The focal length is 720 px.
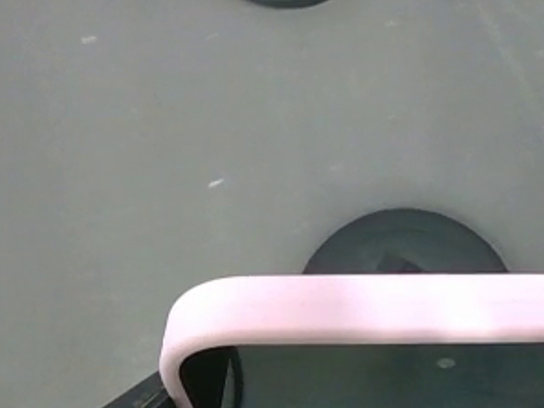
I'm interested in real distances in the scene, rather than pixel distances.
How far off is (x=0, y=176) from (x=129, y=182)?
2.84 inches

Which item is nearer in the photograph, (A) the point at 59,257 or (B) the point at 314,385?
(B) the point at 314,385

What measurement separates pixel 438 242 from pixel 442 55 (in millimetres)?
98

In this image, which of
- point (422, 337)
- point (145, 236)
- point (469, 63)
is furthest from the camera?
point (145, 236)

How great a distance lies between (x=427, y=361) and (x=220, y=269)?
0.919 ft

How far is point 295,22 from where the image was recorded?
0.389m

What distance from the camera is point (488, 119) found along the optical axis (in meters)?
0.357

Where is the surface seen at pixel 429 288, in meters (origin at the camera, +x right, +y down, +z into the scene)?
(0.023, 0.012, 0.101)

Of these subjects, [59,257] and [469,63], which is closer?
[469,63]

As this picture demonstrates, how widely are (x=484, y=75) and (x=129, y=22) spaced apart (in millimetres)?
192

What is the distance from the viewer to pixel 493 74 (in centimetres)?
35.9

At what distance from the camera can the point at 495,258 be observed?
1.106 feet

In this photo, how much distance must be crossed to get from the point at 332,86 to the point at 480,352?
29.0 centimetres

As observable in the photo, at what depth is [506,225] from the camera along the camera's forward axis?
0.346 meters

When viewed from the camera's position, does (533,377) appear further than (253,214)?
No

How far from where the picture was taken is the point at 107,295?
392 millimetres

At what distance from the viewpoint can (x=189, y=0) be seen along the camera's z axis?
40.6cm

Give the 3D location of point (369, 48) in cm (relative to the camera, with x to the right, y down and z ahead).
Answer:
(5.1, -8.0, 37.7)

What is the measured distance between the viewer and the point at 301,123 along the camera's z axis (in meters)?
0.380

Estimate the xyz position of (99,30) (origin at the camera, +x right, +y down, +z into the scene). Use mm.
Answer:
(-90, -92, 415)

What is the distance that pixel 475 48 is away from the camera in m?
0.364

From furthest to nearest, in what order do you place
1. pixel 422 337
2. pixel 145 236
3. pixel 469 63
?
pixel 145 236 → pixel 469 63 → pixel 422 337

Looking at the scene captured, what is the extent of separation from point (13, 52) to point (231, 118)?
12.8cm
